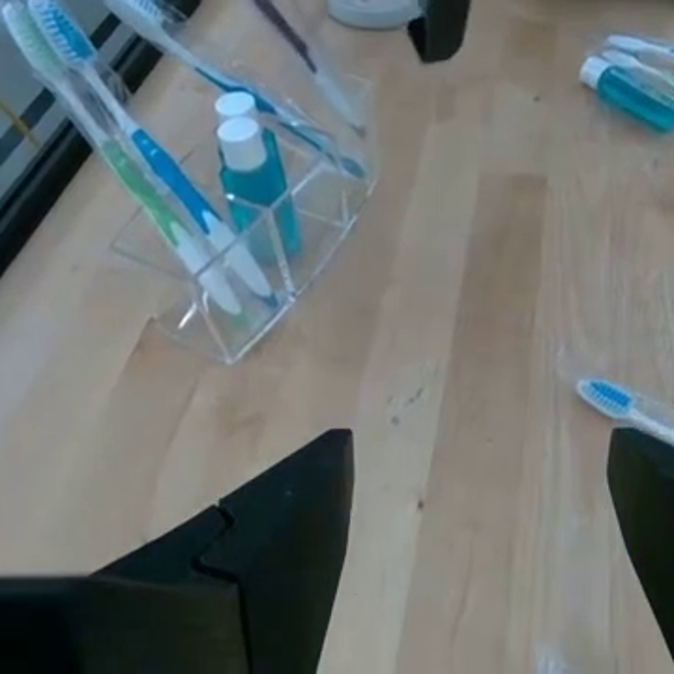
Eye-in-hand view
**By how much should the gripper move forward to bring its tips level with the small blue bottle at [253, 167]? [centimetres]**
25.5

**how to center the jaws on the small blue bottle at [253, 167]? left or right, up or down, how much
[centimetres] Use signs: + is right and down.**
(-10.5, -3.2)

